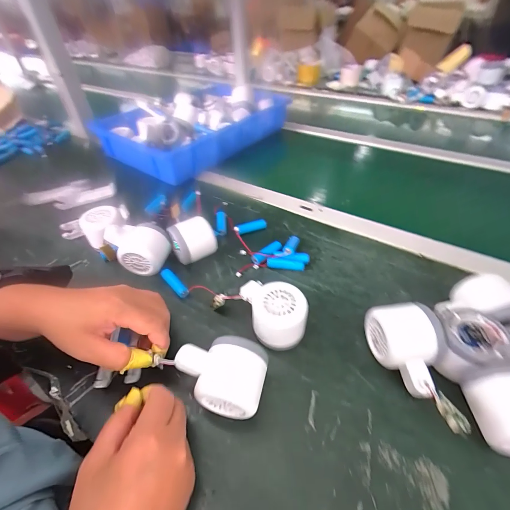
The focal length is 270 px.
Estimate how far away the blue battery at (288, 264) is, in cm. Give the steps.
Edges: (266, 262), (305, 265)
True size: about 5.6 cm
Size in the image = sqrt((305 - 266)^2 + (265 - 262)^2) = 39 px
Depth = focal length * true size / size in the image = 270 * 5.6 / 39 = 38.8 cm
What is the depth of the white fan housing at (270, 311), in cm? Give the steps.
Edges: (274, 281), (274, 350)
True size: about 7.9 cm
Size in the image = 350 - 281 = 69 px
Depth = focal length * true size / size in the image = 270 * 7.9 / 69 = 30.9 cm
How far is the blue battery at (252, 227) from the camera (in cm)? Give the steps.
Edges: (235, 230), (266, 222)
True size: about 5.4 cm
Size in the image = sqrt((266 - 235)^2 + (230 - 222)^2) = 32 px
Depth = focal length * true size / size in the image = 270 * 5.4 / 32 = 45.6 cm
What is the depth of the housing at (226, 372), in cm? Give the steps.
Edges: (174, 364), (268, 364)
True size: about 8.8 cm
Size in the image = 268 - 174 = 94 px
Depth = focal length * true size / size in the image = 270 * 8.8 / 94 = 25.3 cm
